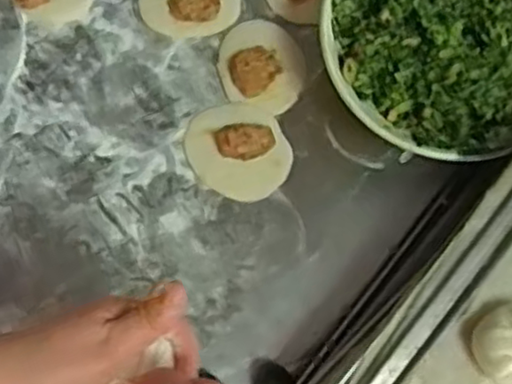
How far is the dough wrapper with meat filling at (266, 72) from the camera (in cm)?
65.8
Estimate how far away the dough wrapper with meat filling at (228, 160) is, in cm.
64.5
